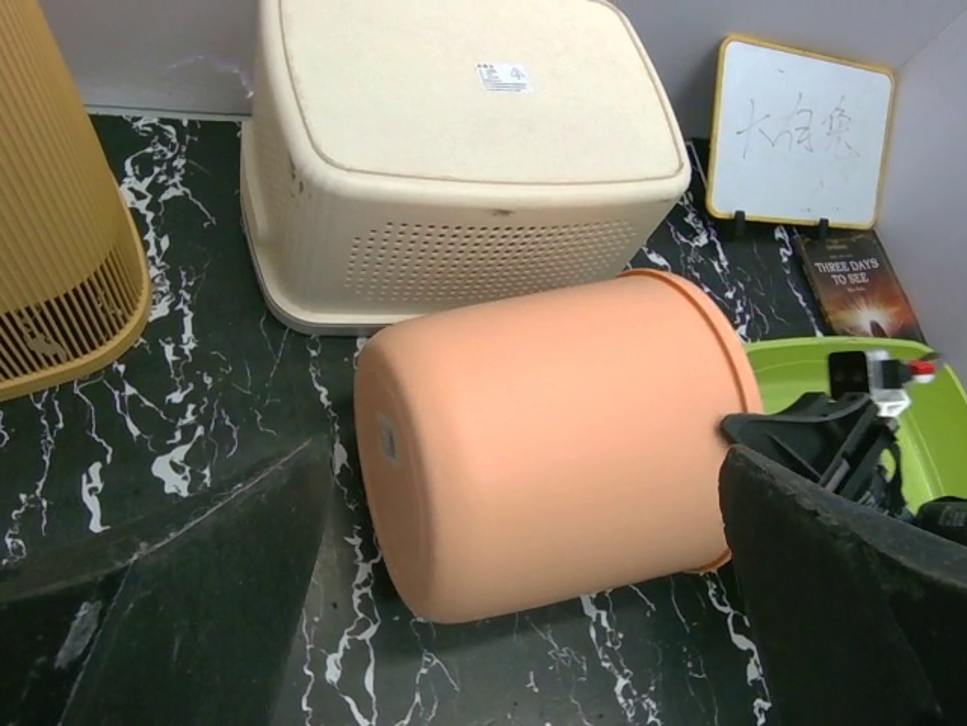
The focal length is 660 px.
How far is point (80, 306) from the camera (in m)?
0.448
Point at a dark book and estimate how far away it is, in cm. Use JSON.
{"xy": [855, 286], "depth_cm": 87.8}
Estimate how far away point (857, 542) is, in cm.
8.6
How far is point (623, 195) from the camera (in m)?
0.526
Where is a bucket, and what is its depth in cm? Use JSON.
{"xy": [544, 400], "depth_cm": 40.9}
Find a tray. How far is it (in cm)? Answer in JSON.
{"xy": [949, 457], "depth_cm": 76.5}
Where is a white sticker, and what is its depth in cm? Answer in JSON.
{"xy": [503, 79], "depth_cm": 52.5}
